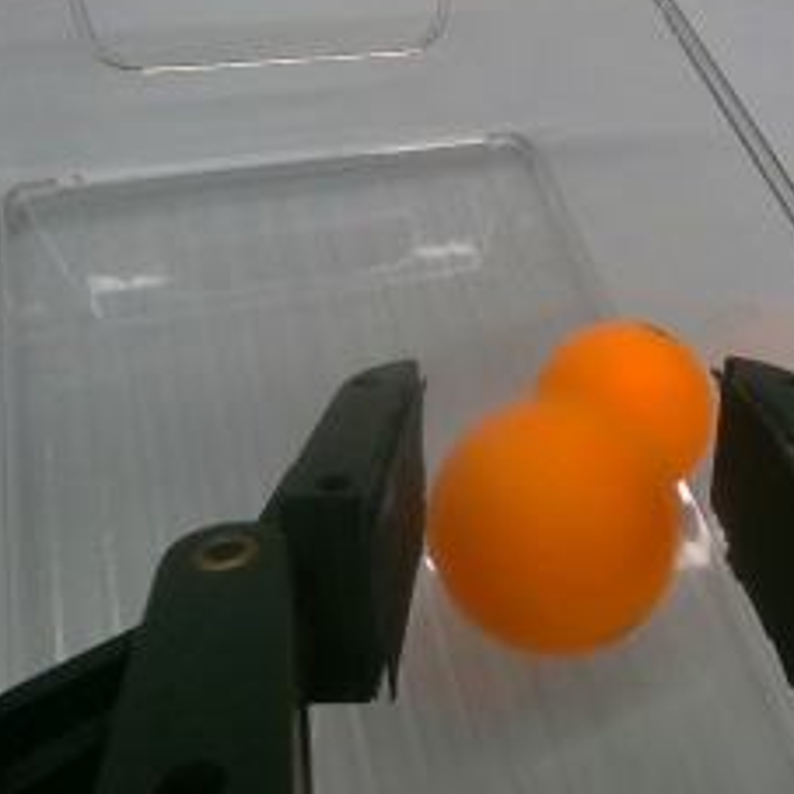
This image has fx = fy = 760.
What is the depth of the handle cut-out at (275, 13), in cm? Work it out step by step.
True span ≈ 11.9 cm
Edge pixels: (75, 13), (445, 13)
Span in pixels = 445 − 75 = 370 px
Depth = focal length × true span ÷ span in pixels = 760 × 11.9 ÷ 370 = 24.4 cm
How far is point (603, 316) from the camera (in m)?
0.217
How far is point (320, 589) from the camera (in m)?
0.074
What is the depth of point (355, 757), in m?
0.153
